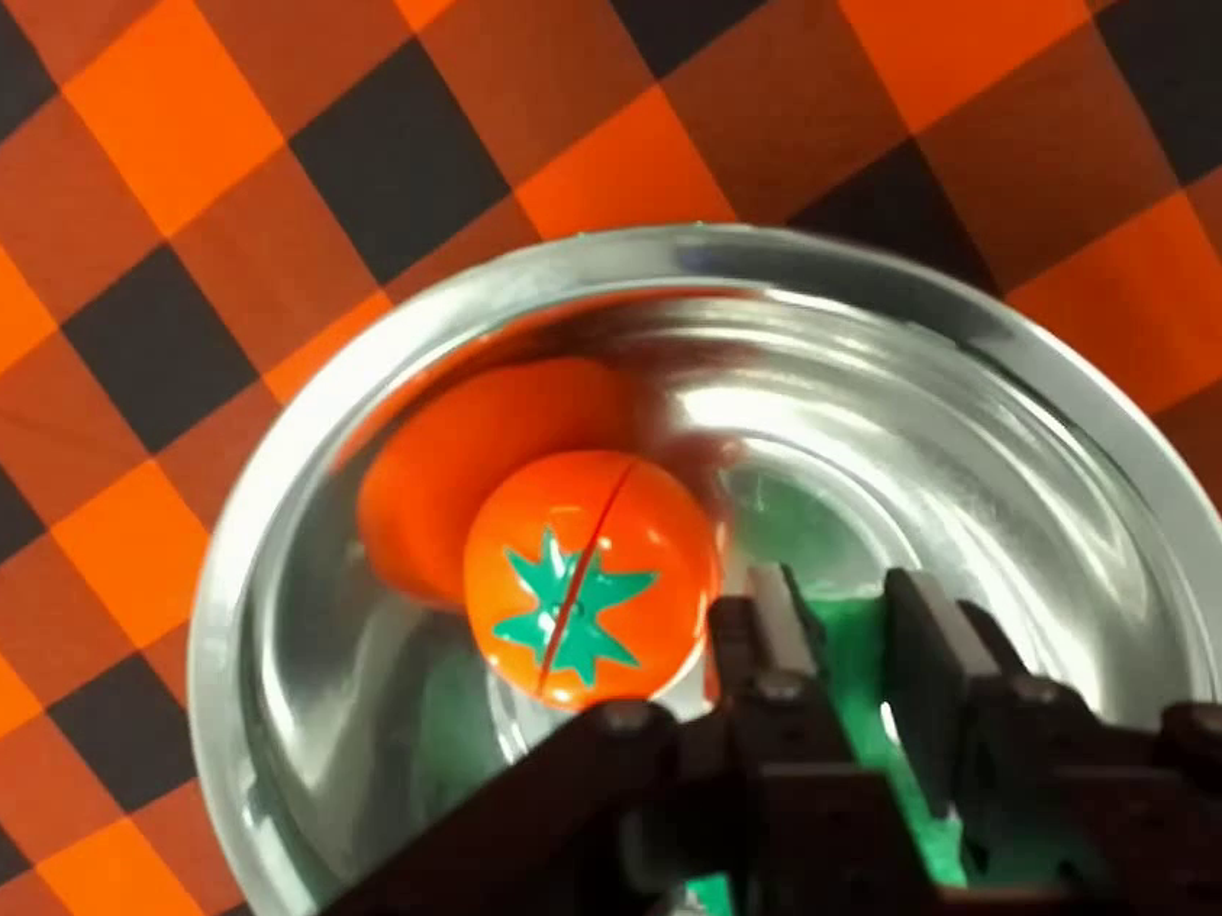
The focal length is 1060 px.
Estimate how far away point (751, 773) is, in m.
0.111
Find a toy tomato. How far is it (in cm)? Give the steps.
Position in the image: (593, 545)
Edges: (464, 591), (718, 567)
Apparent size = √((718 - 464)² + (591 - 567)²) = 255 px
Real size ≈ 5.5 cm
Depth = focal length · real size / apparent size = 1060 · 5.5 / 255 = 22.9 cm
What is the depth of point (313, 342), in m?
0.265
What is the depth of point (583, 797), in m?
0.106
